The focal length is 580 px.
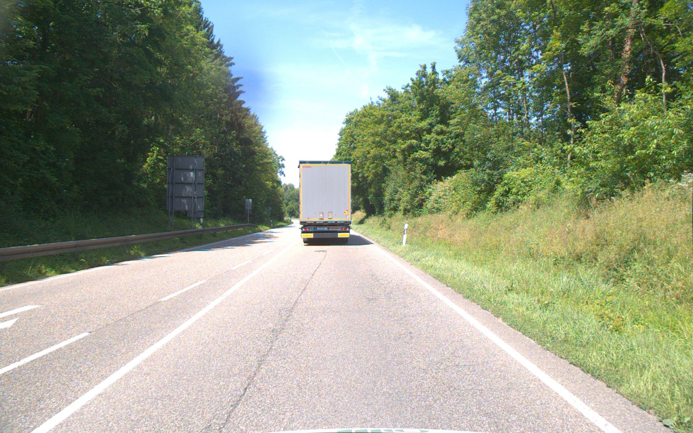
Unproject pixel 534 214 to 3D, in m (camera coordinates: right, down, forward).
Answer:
(6.37, 0.04, 20.38)

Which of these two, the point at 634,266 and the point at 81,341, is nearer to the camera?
the point at 81,341

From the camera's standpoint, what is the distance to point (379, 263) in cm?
1828

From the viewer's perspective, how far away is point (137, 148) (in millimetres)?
32543

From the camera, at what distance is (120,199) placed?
114ft

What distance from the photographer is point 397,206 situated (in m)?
61.7

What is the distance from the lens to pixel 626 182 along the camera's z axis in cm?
1632

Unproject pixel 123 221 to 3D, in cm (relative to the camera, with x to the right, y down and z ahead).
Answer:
(-1214, 43, 3097)

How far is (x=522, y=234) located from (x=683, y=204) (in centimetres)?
759

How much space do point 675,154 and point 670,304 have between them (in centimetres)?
519

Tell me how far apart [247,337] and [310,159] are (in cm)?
2083

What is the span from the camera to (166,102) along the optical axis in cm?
3012

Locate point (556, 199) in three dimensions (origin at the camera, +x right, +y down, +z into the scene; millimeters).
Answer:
(7038, -447, 20119)

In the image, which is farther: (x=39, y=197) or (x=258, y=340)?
(x=39, y=197)

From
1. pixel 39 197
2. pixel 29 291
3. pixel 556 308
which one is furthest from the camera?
pixel 39 197

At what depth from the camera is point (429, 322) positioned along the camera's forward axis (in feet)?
27.6

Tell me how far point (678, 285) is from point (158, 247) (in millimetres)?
21211

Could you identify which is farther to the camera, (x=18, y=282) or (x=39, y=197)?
(x=39, y=197)

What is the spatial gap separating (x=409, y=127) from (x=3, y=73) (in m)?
34.7

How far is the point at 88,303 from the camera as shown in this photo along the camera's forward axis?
33.8 feet

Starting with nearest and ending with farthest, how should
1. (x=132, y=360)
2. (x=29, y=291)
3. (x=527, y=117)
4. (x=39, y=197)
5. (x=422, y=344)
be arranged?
(x=132, y=360), (x=422, y=344), (x=29, y=291), (x=39, y=197), (x=527, y=117)

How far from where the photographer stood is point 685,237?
8998 mm

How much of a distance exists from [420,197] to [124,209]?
22138mm
